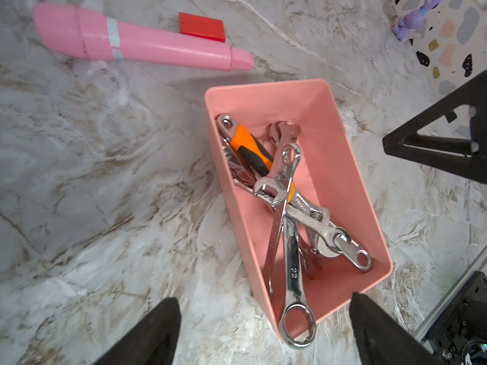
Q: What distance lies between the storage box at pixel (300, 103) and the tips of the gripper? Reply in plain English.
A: From the end effector fingertips to the storage box at pixel (300, 103) it is 241 mm.
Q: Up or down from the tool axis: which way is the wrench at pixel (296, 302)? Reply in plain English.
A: In the tool frame, the vertical direction toward the wrench at pixel (296, 302) is down.
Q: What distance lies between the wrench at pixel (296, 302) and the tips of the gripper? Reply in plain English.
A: From the end effector fingertips to the wrench at pixel (296, 302) it is 104 mm.
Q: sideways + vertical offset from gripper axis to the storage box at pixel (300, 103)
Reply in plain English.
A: In the gripper's own frame, pointing the fingers straight at the storage box at pixel (300, 103) calls for a shift of 46 mm right and 61 mm up.
